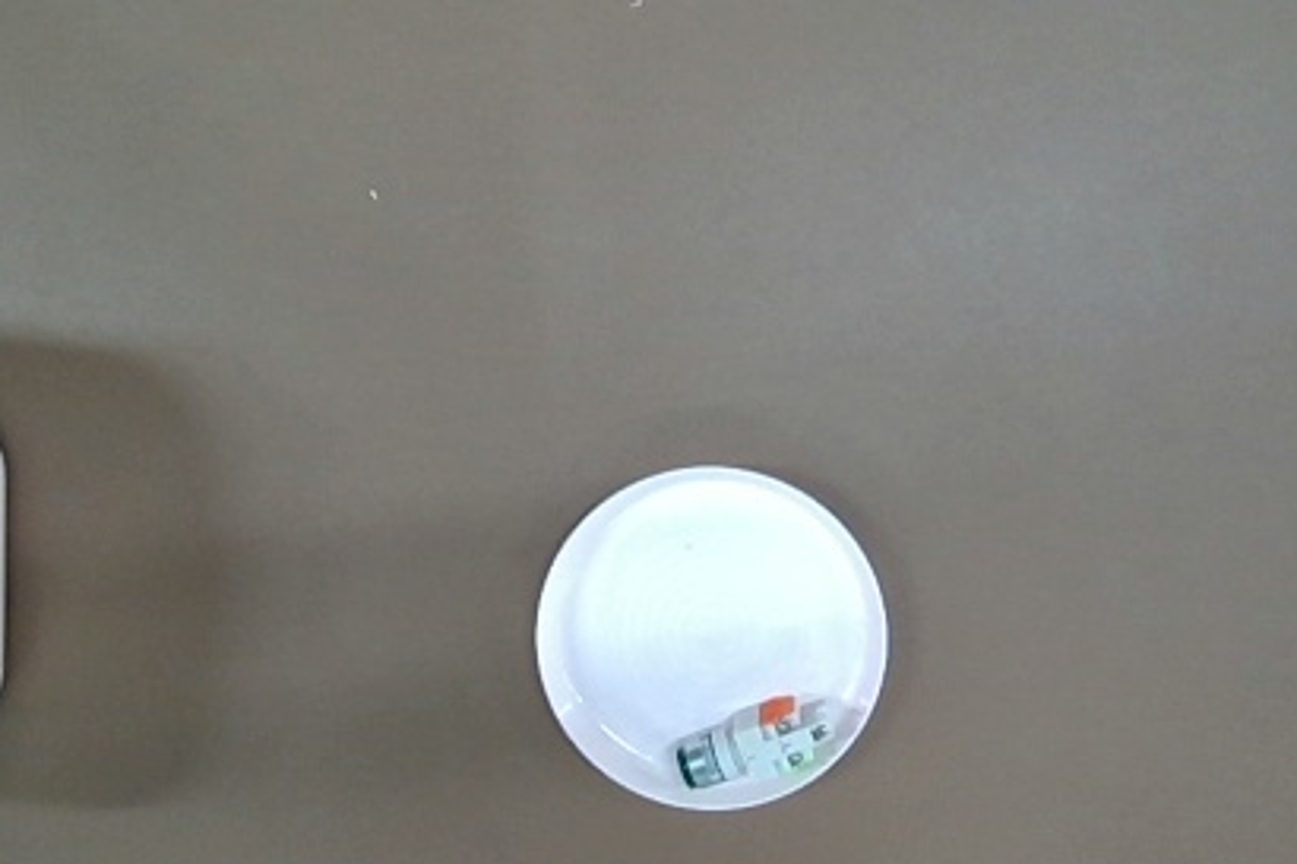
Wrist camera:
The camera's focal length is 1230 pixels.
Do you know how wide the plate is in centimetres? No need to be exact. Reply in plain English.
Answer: Approximately 18 centimeters.
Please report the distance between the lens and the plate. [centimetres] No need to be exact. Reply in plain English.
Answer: Roughly 66 centimeters.
